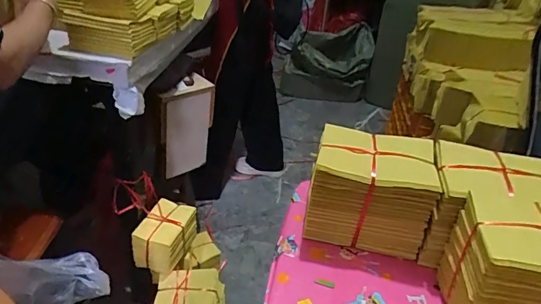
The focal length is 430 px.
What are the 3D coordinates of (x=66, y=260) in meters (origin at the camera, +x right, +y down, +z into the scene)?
(-0.419, 0.223, 0.873)

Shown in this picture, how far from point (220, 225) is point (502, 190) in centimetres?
133.8

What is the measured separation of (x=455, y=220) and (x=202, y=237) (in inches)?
42.14

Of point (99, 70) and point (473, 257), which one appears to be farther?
point (99, 70)

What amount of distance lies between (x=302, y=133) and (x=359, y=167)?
1702 millimetres

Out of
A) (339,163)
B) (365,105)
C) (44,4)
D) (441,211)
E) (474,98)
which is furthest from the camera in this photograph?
(365,105)

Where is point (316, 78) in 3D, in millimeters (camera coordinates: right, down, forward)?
(293, -469, 2728)

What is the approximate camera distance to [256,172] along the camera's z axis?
1985 mm

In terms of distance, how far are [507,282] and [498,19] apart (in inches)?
60.25

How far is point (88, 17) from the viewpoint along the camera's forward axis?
97.0 centimetres

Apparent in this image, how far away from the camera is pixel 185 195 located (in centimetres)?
174.6

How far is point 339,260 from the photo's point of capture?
0.592 m

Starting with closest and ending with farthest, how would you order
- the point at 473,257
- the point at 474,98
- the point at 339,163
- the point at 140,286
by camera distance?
the point at 473,257
the point at 339,163
the point at 140,286
the point at 474,98

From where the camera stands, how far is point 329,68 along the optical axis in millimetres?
2580

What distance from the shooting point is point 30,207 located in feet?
3.791

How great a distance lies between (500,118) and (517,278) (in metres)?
1.011

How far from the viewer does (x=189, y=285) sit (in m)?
1.159

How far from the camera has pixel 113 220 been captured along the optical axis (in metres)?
1.279

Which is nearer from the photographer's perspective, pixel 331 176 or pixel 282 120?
pixel 331 176

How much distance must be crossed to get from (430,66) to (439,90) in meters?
0.110

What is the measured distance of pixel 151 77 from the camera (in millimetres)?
1279

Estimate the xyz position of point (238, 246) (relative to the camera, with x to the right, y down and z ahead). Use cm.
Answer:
(-11.9, 35.7, 160.3)

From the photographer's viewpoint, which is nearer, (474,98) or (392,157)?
(392,157)
